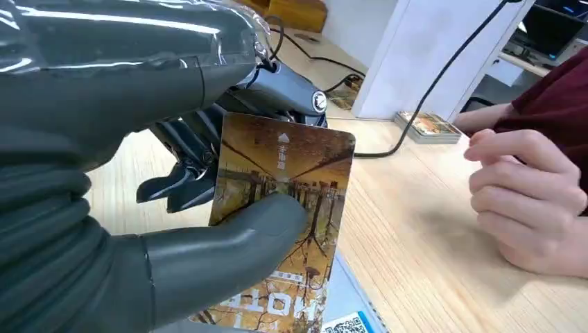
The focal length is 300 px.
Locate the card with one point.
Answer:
(320, 211)

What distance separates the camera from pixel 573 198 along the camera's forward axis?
0.255 metres
